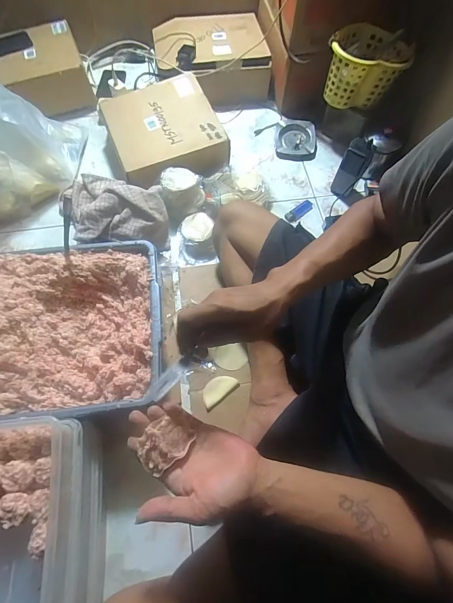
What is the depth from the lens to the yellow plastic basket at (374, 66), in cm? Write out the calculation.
Edge pixels: (329, 64), (411, 64)
True span parallel to the image plane ≈ 19.9 cm
Span in the image = 411 − 329 = 82 px
Focal length ≈ 300 px
Depth = focal length × true span ÷ span in the image = 300 × 19.9 ÷ 82 = 72.8 cm
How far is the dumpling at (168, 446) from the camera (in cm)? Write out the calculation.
Edge pixels: (148, 472), (191, 429)
True span parallel to the image plane ≈ 7.3 cm
Span in the image = √((191 − 148)² + (472 − 429)²) = 61 px
Depth = focal length × true span ÷ span in the image = 300 × 7.3 ÷ 61 = 35.9 cm
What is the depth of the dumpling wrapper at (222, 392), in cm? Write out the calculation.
Edge pixels: (205, 407), (237, 380)
True span parallel to the image plane ≈ 8.3 cm
Span in the image = √((237 − 205)² + (407 − 380)²) = 42 px
Depth = focal length × true span ÷ span in the image = 300 × 8.3 ÷ 42 = 59.3 cm
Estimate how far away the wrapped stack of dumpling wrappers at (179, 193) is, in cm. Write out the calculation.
Edge pixels: (182, 168), (182, 213)
True span parallel to the image plane ≈ 10.7 cm
Span in the image = 213 − 168 = 45 px
Depth = focal length × true span ÷ span in the image = 300 × 10.7 ÷ 45 = 71.3 cm
